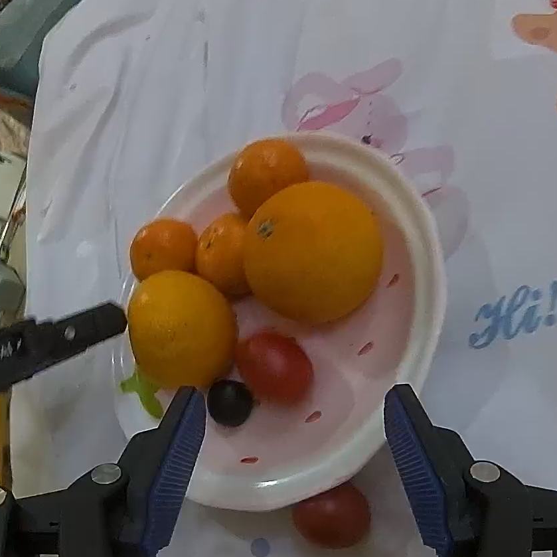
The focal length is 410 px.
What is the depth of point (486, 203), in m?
0.16
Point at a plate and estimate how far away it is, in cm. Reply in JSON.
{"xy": [289, 453], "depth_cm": 17.7}
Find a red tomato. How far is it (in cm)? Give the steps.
Pixel: (274, 366)
Edges: (250, 336), (300, 400)
Apparent size = sqrt((300 - 250)^2 + (400 - 336)^2) = 81 px
True size: about 3.7 cm
Depth = focal length * true size / apparent size = 410 * 3.7 / 81 = 18.7 cm
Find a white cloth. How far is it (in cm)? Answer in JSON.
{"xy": [359, 9], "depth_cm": 24.5}
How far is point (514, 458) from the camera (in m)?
0.12
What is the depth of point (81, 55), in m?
0.38
